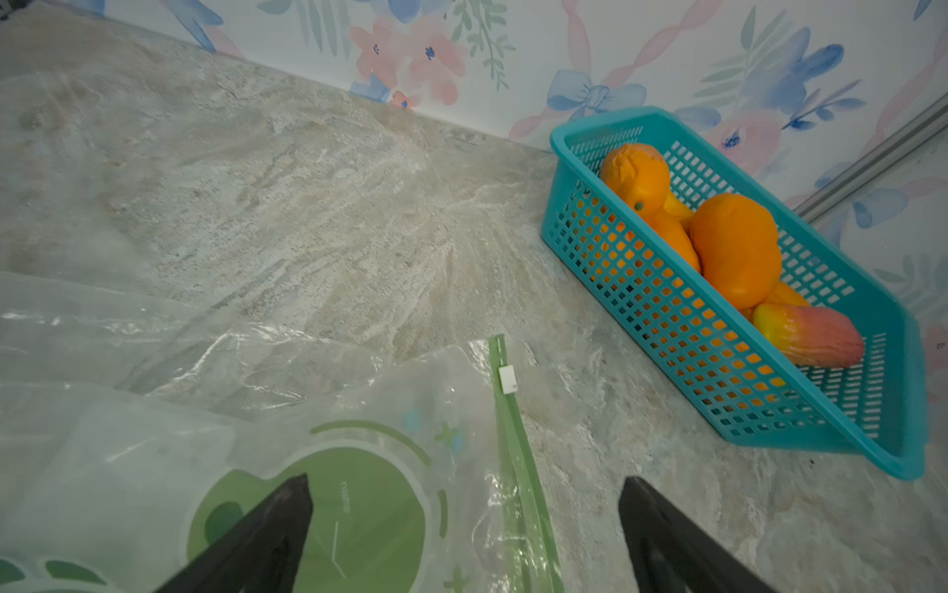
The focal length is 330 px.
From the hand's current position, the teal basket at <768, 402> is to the right.
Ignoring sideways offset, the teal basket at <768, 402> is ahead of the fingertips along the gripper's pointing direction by 13.6 cm.
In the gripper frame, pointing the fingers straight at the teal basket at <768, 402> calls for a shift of 23.7 cm to the right and 9.5 cm down.
